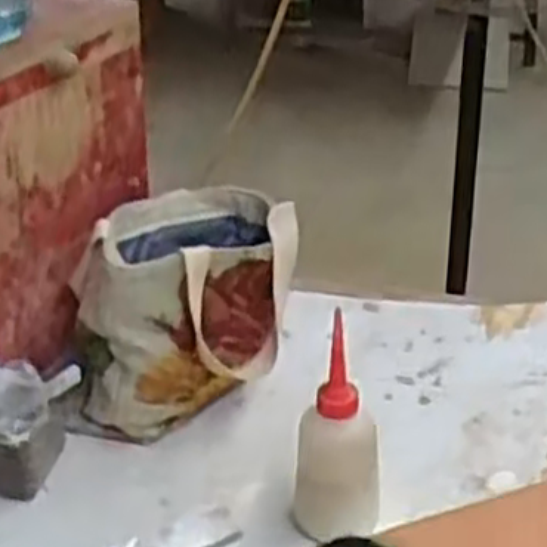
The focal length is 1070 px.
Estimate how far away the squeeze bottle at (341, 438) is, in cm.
75.5
